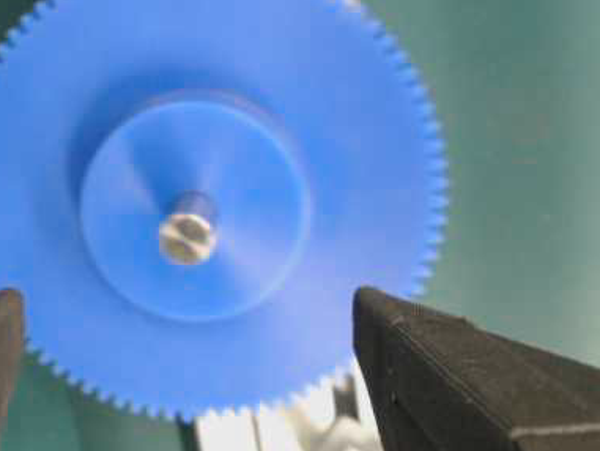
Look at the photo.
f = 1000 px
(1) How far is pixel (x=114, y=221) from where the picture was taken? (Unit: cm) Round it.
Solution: 25 centimetres
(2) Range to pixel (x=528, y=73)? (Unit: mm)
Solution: 301 millimetres
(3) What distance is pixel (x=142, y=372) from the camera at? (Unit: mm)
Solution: 271 millimetres
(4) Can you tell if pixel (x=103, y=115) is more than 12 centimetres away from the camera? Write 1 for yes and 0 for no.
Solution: 1
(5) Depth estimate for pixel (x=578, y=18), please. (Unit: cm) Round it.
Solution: 30 centimetres
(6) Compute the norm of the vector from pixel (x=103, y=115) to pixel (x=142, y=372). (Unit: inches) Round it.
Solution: 3 inches
